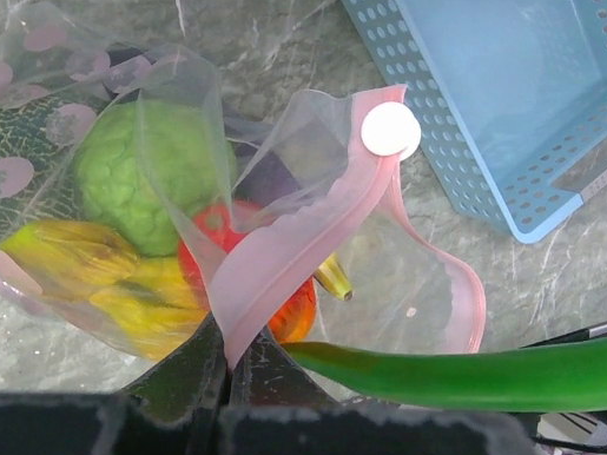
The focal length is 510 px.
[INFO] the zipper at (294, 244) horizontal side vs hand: right
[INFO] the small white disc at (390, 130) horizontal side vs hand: right
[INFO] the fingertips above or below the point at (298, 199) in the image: below
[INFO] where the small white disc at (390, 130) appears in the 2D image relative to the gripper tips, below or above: above
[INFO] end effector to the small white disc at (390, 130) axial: 3cm
